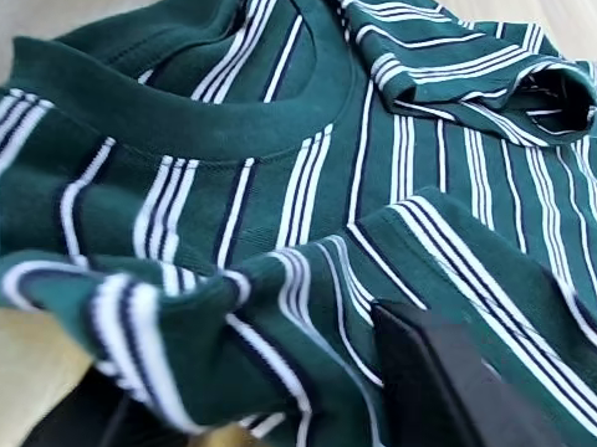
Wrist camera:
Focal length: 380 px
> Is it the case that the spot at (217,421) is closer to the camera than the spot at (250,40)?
yes
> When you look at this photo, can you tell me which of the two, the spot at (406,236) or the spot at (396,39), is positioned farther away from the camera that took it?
the spot at (396,39)
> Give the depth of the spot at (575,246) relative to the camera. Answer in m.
0.169 m
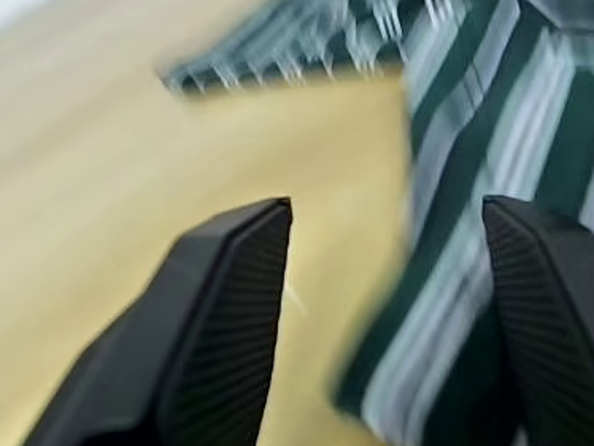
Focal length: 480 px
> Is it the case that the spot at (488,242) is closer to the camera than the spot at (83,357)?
no
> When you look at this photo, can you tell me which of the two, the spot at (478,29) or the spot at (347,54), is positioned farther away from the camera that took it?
the spot at (347,54)
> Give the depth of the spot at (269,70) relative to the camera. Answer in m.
0.236 m
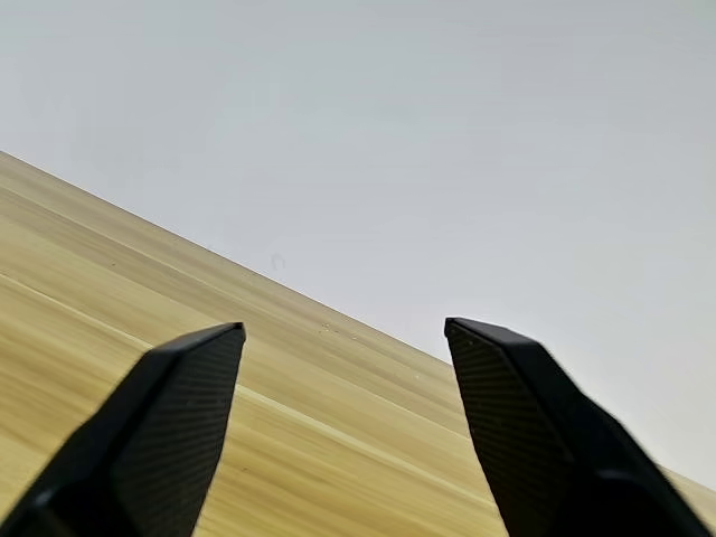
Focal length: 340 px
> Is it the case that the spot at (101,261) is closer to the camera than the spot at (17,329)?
no
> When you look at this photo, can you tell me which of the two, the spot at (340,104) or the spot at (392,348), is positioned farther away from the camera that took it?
the spot at (392,348)
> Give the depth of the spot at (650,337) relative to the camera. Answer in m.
0.492 m
